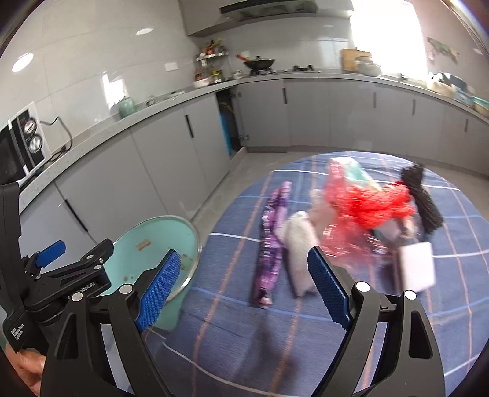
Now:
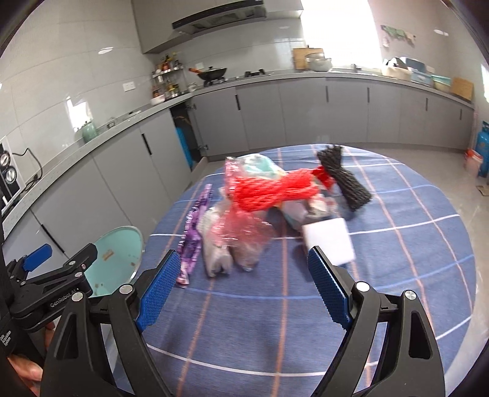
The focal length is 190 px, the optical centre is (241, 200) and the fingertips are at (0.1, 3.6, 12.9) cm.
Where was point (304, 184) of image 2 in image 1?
[405, 203]
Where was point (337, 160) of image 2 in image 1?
[419, 179]
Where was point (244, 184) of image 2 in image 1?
[363, 196]
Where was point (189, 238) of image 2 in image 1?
[268, 244]
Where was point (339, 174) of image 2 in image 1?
[420, 194]
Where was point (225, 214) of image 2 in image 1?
[331, 226]
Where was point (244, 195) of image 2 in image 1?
[360, 209]
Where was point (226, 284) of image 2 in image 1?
[315, 305]
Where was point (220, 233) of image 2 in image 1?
[327, 249]
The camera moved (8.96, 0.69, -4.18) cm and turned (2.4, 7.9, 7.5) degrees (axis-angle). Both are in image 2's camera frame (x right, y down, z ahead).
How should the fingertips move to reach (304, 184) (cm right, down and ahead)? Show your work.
Match in image 1: (405, 203)
Lens distortion: too large to triangulate
Estimated depth ≈ 23.0 cm
Right of the camera ≈ 8.0 cm
Down from the camera ≈ -2.1 cm
Offset = (right, down, depth) - fingertips = (8.0, -2.1, 23.0) - (0.1, 3.6, 12.9) = (7.9, -5.7, 10.1) cm
Would closing now pinch that exact spot? no
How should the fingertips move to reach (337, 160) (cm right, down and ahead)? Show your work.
Match in image 1: (419, 179)
Lens distortion: too large to triangulate
Estimated depth ≈ 27.7 cm
Right of the camera ≈ 15.8 cm
Down from the camera ≈ -6.6 cm
Offset = (right, down, depth) - fingertips = (15.8, -6.6, 27.7) - (0.1, 3.6, 12.9) = (15.7, -10.2, 14.8) cm
Would closing now pinch that exact spot? no
